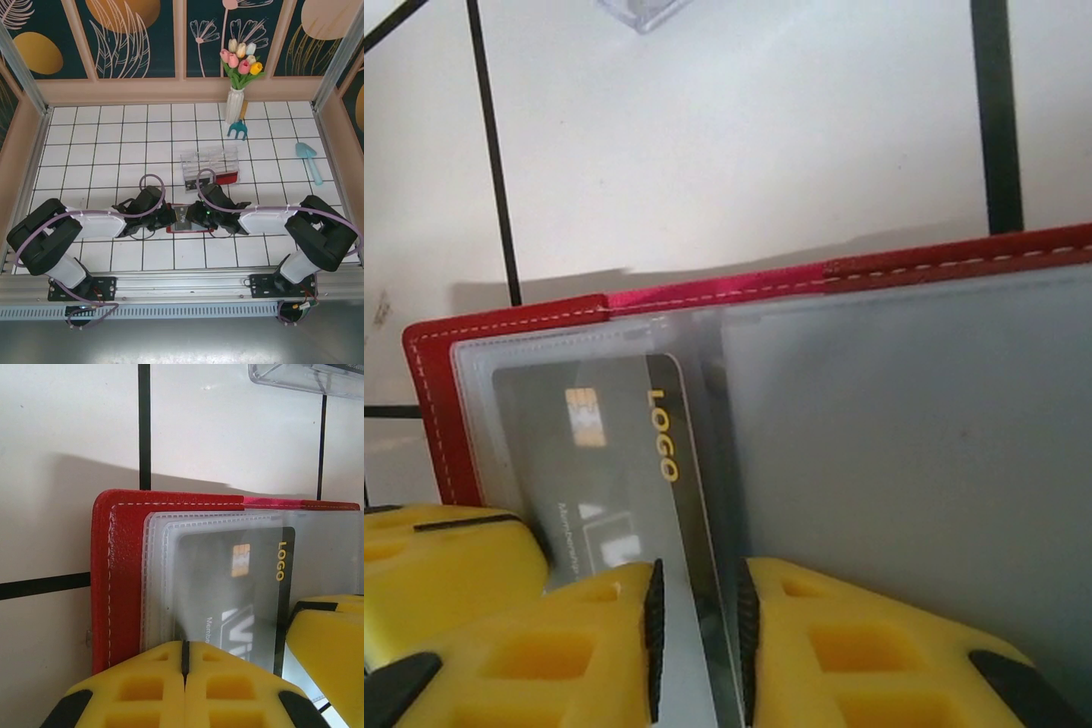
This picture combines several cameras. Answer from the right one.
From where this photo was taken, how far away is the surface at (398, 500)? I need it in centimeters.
18.1cm.

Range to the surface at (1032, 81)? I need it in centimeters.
Around 7.2cm.

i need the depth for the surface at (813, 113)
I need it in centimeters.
Depth: 8.7cm.

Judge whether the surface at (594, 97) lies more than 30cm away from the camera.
no

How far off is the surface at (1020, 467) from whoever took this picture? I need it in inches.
2.8in, roughly.

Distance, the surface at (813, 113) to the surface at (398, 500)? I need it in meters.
About 0.168m apart.

